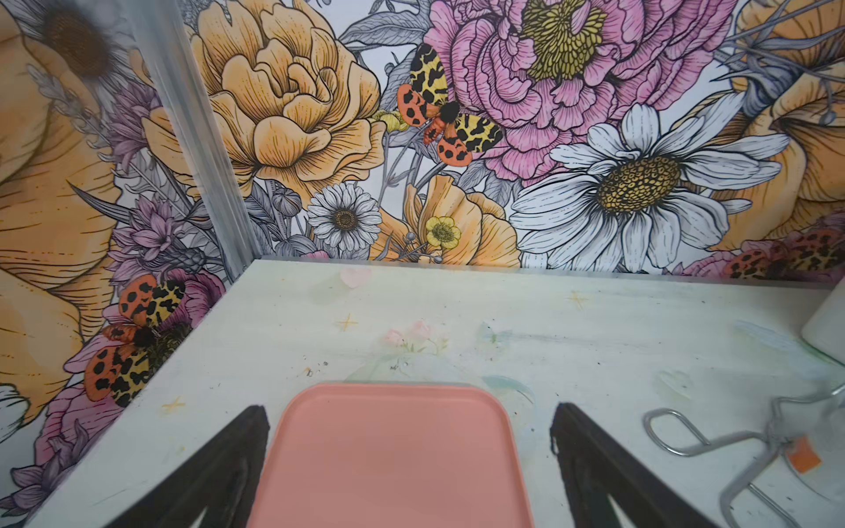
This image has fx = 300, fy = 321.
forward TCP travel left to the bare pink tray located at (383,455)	10.7 cm
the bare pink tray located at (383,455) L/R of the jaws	Left
